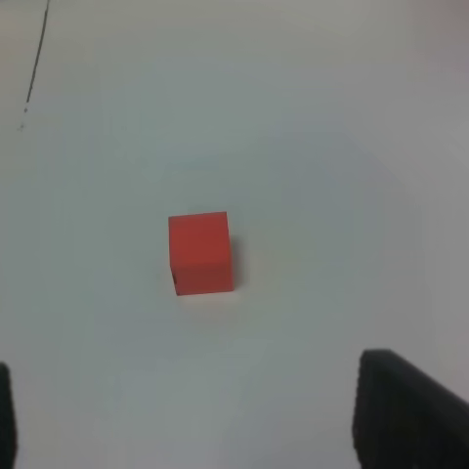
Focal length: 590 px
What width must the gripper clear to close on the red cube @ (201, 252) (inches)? 1.5
